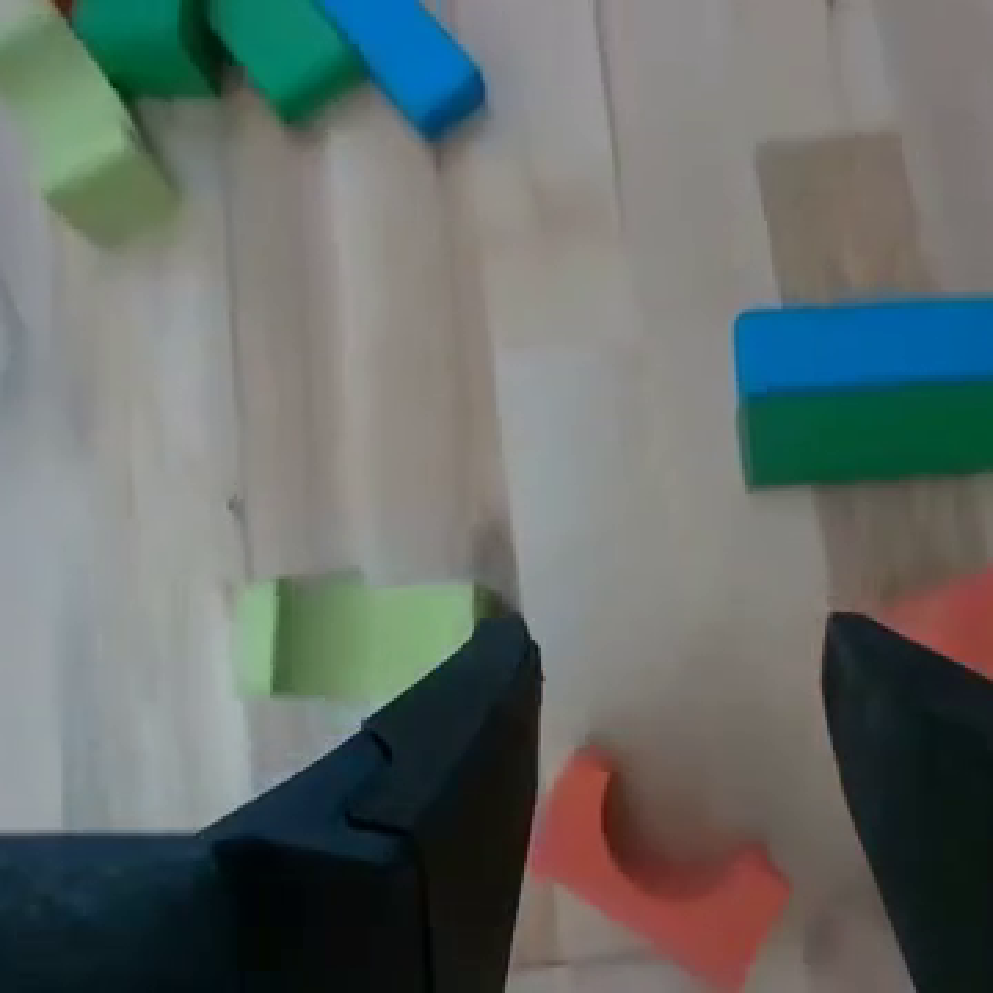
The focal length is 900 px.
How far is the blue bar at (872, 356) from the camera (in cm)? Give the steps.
Actual size ≈ 2.4 cm
Opposite edges: (869, 304), (875, 386)
Size in the image = sqrt((875 - 869)^2 + (386 - 304)^2) = 82 px
Depth = focal length * actual size / size in the image = 900 * 2.4 / 82 = 26.3 cm
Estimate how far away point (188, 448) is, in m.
0.26
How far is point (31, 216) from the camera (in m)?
0.28
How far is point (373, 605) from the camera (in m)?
0.24
